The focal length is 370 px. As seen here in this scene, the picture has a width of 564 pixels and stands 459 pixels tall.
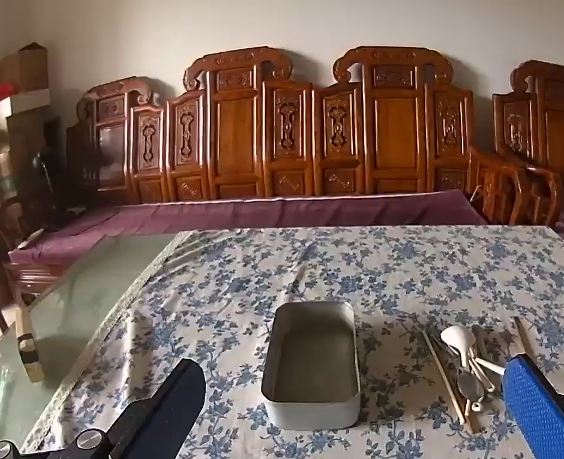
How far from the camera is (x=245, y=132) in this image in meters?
1.617

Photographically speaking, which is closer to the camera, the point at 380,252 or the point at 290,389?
the point at 290,389

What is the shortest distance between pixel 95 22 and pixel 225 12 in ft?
2.597

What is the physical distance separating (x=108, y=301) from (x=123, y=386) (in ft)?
0.968

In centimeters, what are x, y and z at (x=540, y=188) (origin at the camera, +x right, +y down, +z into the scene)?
(85.1, -15.5, 101.1)

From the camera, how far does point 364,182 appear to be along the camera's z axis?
1.544 metres

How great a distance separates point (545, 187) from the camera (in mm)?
984

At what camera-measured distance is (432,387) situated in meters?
0.439

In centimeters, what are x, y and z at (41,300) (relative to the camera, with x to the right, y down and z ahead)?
(-61.8, 15.9, 77.5)

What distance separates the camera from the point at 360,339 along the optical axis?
0.557m

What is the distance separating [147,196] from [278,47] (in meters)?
0.938

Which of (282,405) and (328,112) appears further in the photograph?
(328,112)

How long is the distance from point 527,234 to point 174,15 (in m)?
1.769

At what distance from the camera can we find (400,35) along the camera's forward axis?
140.7 centimetres

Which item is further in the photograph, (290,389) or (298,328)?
(298,328)

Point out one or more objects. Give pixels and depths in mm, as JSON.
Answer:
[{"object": "tin", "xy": [311, 373], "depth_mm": 500}]

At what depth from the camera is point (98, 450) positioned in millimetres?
68

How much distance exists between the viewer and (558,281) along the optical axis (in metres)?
0.612
